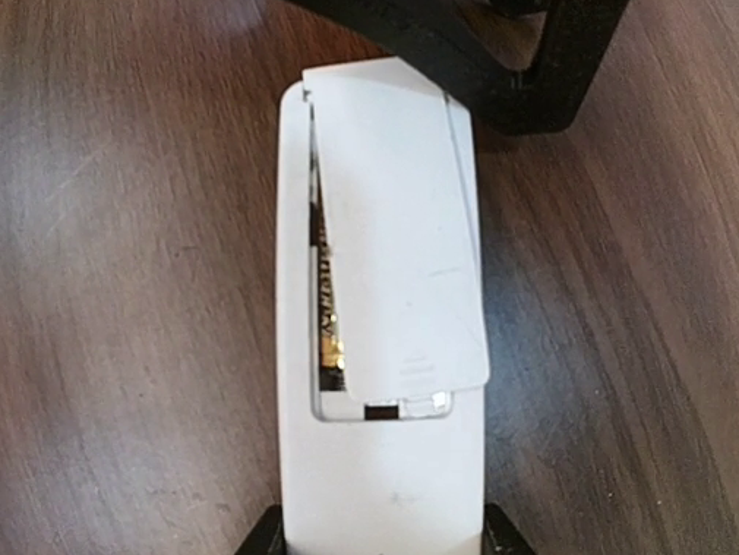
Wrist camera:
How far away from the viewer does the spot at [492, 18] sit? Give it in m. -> approx. 0.111 m
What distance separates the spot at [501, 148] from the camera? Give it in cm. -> approx. 10.7 cm
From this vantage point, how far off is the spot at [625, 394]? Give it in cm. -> approx. 10.2 cm
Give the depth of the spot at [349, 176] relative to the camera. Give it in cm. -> approx. 8.2 cm
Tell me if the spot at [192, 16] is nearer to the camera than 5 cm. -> no
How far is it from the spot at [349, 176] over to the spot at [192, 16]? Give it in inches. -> approx. 2.7 in
